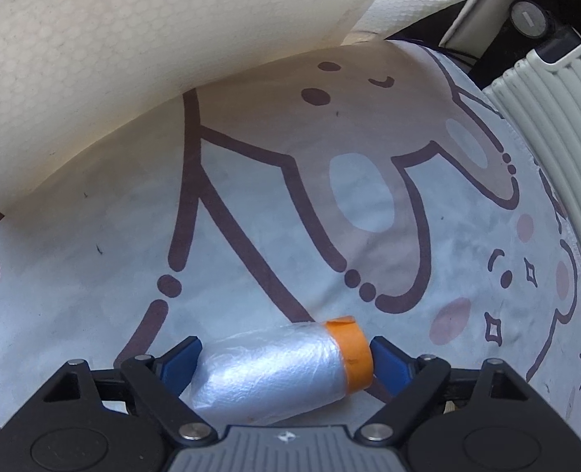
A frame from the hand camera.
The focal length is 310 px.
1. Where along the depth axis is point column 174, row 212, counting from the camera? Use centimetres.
Around 18.4 cm.
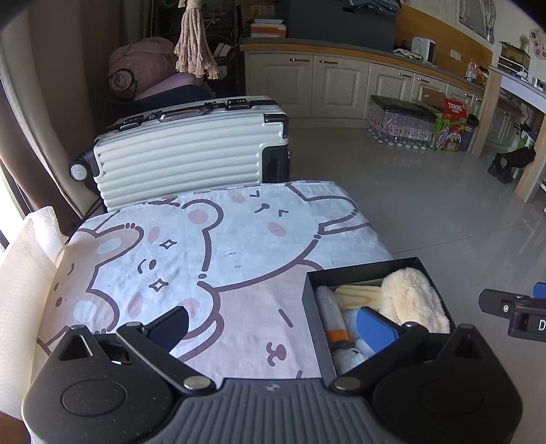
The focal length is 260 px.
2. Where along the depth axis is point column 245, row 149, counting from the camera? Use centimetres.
Around 55.4 cm.
